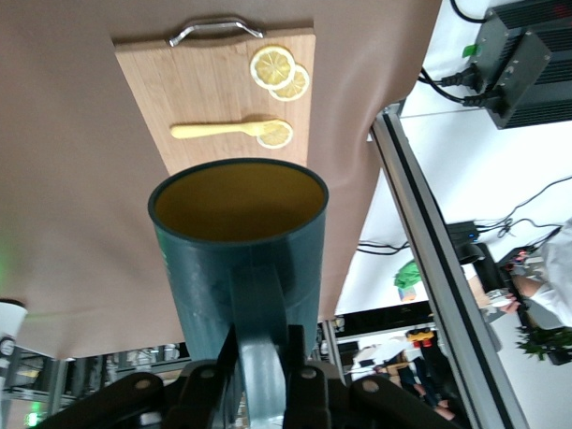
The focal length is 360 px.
What's the depth of the cup seen at x=240, y=246 in this frame, in cm? 13.1 centimetres
Report the depth value at the spot at pixel x=172, y=9. [cm] 40.6 centimetres
Tell me the distance between the cup seen at x=240, y=246 and the spot at pixel x=172, y=9. [cm] 38.0 centimetres
closest to cam between the spot at pixel x=195, y=142 and the spot at pixel x=133, y=12? the spot at pixel x=133, y=12
Is it the case that the spot at pixel x=513, y=255 is closer to the camera than the spot at pixel x=150, y=85? (yes/no) no
